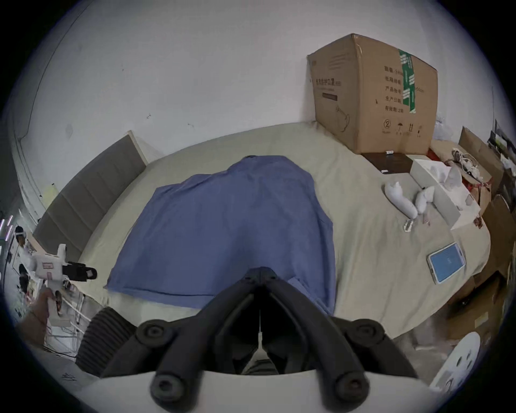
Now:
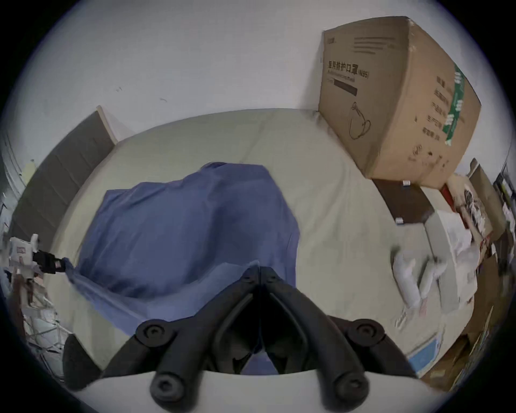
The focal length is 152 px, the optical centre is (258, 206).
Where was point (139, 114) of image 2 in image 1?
[168, 137]
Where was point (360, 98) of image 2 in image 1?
[339, 101]
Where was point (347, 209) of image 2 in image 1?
[343, 169]
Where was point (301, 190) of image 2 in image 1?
[310, 164]
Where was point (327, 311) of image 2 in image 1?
[344, 218]
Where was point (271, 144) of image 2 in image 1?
[284, 144]
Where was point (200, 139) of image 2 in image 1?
[230, 149]
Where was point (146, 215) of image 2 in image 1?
[201, 192]
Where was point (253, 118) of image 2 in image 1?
[267, 132]
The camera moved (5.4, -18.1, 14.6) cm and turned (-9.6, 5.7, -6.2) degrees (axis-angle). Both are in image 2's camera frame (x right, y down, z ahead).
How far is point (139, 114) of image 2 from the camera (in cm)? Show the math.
Match in image 1: (168, 137)
Lens distortion: too large to triangulate
Estimated depth ≈ 70.1 cm
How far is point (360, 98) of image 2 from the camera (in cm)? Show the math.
Match in image 1: (339, 101)
Lens distortion: too large to triangulate
Estimated depth ≈ 33.3 cm
